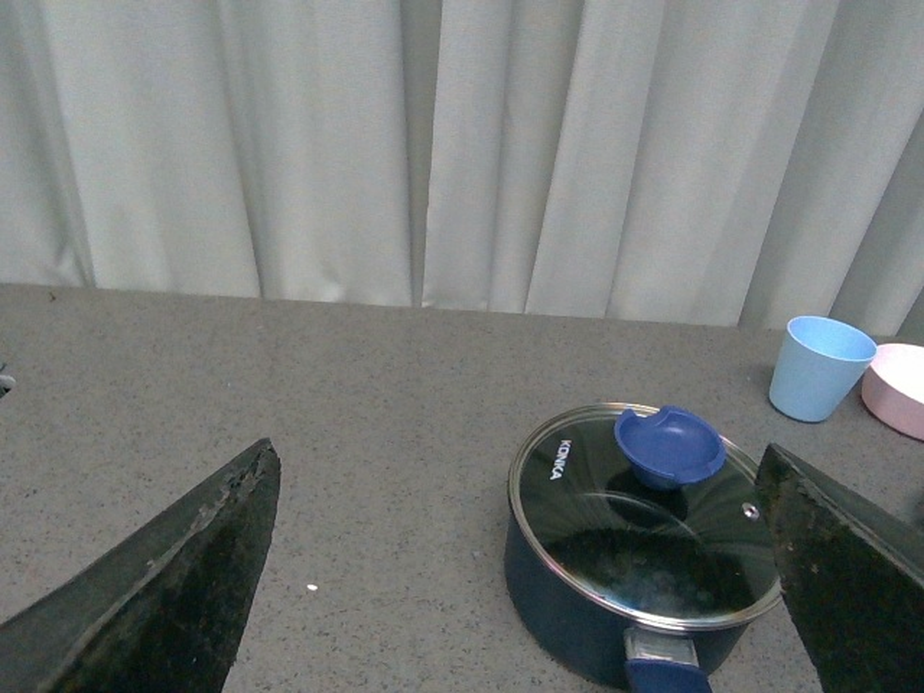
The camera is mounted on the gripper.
left-right and up-down from the tool axis to the lid seen at (x=679, y=559) - 4 in to the right / 7 in down
the lid seen at (x=679, y=559) forward distance from tips along the gripper's pointing direction - 5 in
